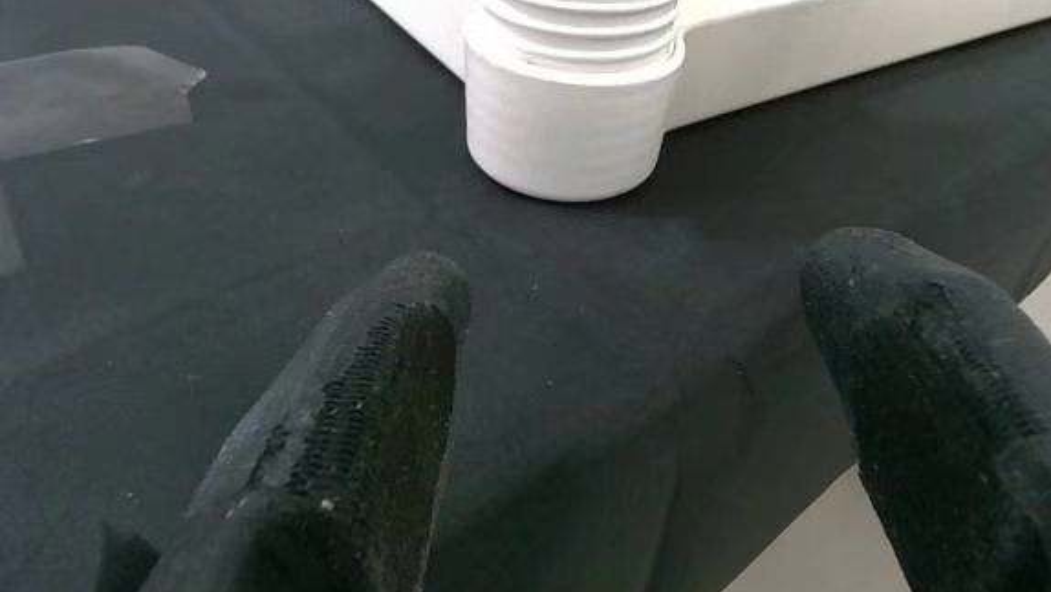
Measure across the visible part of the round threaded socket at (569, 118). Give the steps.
Physical size ≈ 5.1 cm
Endpoints: (467, 113), (663, 123)
Apparent size = sqrt((663 - 467)^2 + (123 - 113)^2) = 196 px
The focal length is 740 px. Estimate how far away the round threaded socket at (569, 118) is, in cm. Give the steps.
Distance = focal length * physical size / apparent size = 740 * 5.1 / 196 = 19.3 cm
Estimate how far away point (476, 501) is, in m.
0.12
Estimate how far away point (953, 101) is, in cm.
28.8
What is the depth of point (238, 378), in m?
0.14
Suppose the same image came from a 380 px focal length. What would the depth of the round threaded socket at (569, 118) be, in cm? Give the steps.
Distance = focal length * physical size / apparent size = 380 * 5.1 / 196 = 9.9 cm
